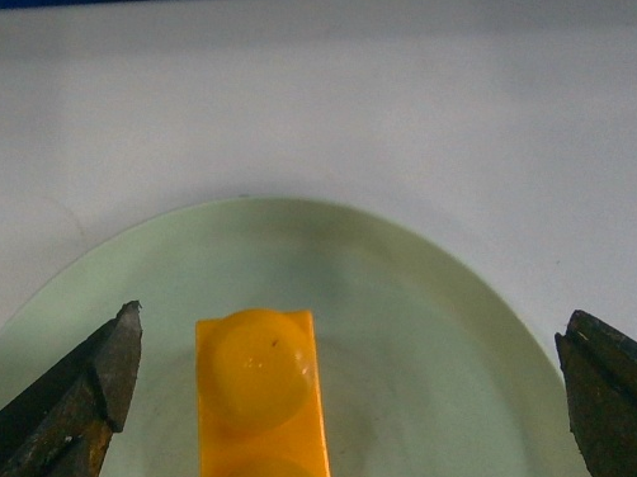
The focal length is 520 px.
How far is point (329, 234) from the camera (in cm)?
17.0
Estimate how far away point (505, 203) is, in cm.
19.3
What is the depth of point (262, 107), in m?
0.20
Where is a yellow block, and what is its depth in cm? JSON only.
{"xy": [260, 407], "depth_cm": 10.4}
